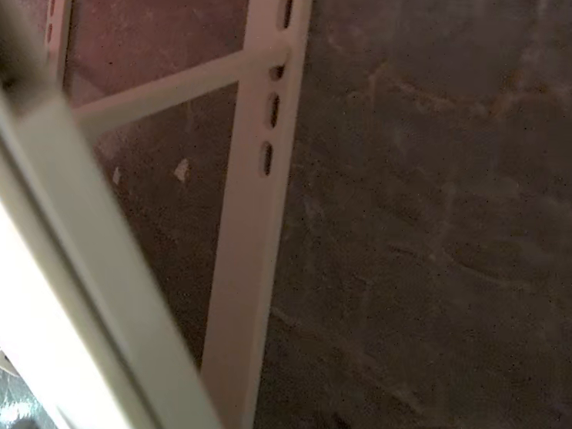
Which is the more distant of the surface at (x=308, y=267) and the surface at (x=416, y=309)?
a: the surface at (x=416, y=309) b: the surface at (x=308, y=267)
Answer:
b
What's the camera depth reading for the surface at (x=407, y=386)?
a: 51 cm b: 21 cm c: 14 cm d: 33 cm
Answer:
c
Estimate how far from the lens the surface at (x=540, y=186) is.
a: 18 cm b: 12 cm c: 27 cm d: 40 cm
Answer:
b
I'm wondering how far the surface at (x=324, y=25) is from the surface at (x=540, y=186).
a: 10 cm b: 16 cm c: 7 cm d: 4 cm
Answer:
c
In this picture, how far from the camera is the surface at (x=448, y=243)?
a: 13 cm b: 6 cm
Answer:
a
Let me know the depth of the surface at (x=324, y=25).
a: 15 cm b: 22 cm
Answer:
a
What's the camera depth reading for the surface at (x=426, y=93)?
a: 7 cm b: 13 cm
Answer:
b
